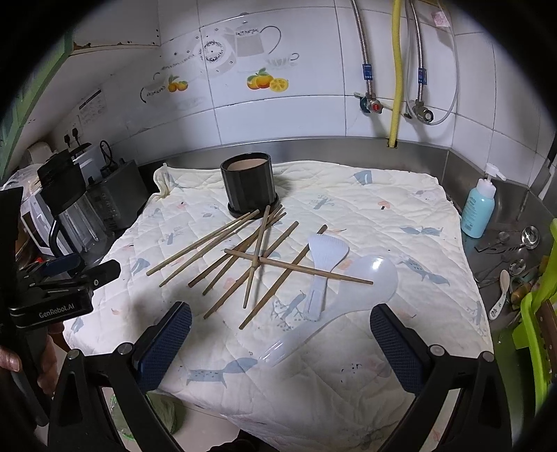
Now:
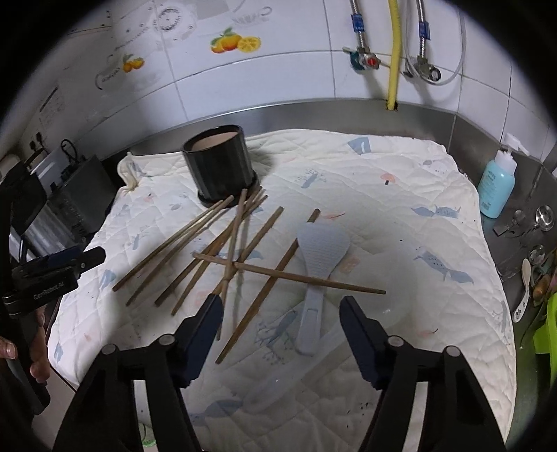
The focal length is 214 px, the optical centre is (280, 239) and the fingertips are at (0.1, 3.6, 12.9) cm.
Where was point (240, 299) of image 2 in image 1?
[261, 284]
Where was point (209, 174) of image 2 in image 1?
[242, 191]
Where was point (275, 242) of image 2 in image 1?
[290, 247]
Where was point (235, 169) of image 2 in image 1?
[263, 189]
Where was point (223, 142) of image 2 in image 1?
[255, 166]
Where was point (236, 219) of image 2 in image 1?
[261, 227]
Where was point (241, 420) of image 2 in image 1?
[254, 376]
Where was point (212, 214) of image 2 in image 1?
[240, 222]
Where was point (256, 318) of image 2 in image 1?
[273, 297]
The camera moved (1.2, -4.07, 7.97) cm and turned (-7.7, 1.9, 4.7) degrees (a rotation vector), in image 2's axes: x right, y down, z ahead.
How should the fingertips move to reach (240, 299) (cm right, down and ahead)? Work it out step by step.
Match in image 1: (261, 284)
Lens distortion: small
With the camera's turn undone = (261, 284) rotated by (7.7, -1.9, -4.7) degrees = (257, 256)
Shift in y = 256 - 299 = -43 px
Pixels from centre = 256 - 239 = 17 px
Depth = (focal length · move down - pixels from centre · move ahead) / shift = (214 · (-4.07) - 17 · 7.97) / (-43) = (-870.98 - 135.49) / (-43) = -1006.47 / (-43) = 23.4 cm
Right of the camera ≈ -4.5 cm
Down from the camera ≈ 6.8 cm
From the fingertips = (right, down, depth) - fingertips = (-4.5, 6.8, 23.4) - (0.1, 3.6, 12.9) = (-4.6, 3.2, 10.5) cm
Would closing now pinch that exact spot? no
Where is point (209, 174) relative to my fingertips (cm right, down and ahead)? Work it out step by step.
Match in image 1: (242, 191)
Lens distortion: too large to triangulate
Depth by eye ≈ 29.6 cm
Right of the camera ≈ -10.6 cm
Down from the camera ≈ -9.7 cm
From the fingertips = (right, down, depth) - fingertips = (-10.6, -9.7, 29.6) - (0.1, 3.6, 12.9) = (-10.7, -13.3, 16.7) cm
Would closing now pinch that exact spot? no
